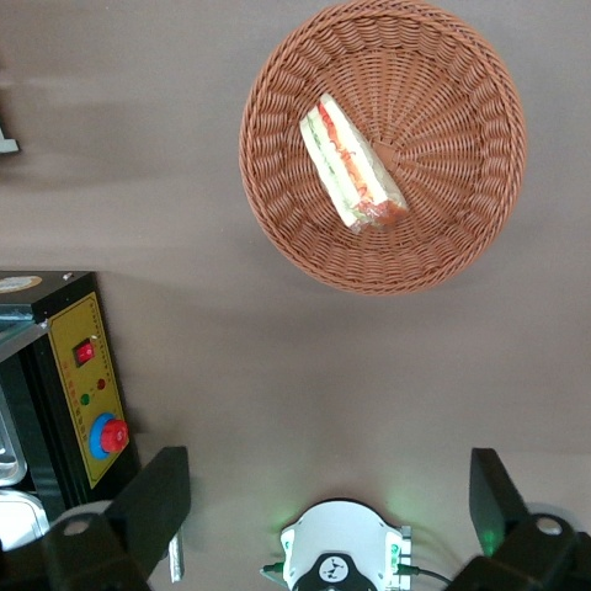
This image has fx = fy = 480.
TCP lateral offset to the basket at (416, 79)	right 6 centimetres
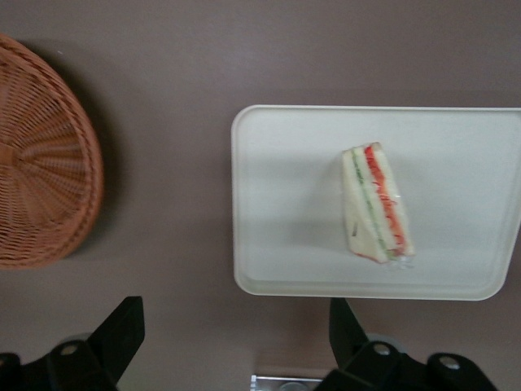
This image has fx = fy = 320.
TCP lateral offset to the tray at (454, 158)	right 26 centimetres
